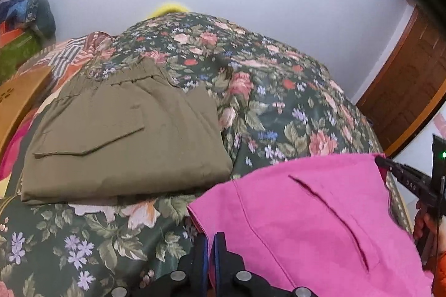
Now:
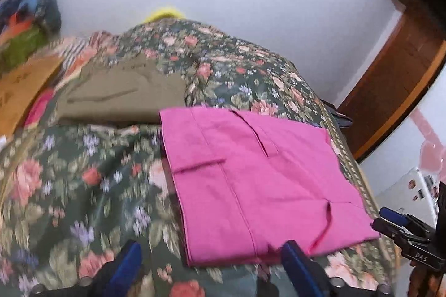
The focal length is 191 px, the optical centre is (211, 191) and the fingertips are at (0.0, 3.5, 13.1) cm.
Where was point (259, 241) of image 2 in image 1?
out of view
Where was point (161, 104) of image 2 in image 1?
[187, 153]
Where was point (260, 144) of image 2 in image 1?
[360, 254]
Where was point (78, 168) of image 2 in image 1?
out of view
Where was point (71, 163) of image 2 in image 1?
out of view
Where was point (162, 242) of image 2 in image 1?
out of view
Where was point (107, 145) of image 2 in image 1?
[108, 255]
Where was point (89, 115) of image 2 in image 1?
[69, 189]
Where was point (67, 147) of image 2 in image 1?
[44, 266]
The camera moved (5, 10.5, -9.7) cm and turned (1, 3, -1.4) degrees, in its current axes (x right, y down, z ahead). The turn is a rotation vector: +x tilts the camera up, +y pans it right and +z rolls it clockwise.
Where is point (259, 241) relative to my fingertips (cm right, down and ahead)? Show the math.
Match in image 1: out of view, so can't triangulate
Estimated depth: about 13.1 cm
Right of the camera: about 3.4 cm
Down from the camera: about 3.7 cm
From the fingertips = (right, down, depth) - fingertips = (3.4, 3.7, 13.1) - (0.0, 3.5, 13.1) = (3.4, 0.2, 0.0) cm
Between the fingers? maybe
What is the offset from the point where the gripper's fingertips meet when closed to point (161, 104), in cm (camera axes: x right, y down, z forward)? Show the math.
Match in image 1: (187, 153)
Lens distortion: too large to triangulate
Estimated depth: about 26.1 cm
Right of the camera: about -7.7 cm
Down from the camera: about -13.3 cm
From the fingertips = (right, down, depth) - fingertips = (-7.7, -13.3, 26.1) - (0.0, 3.5, 13.1) = (-7.7, -16.8, 13.0) cm
Between the fingers? no
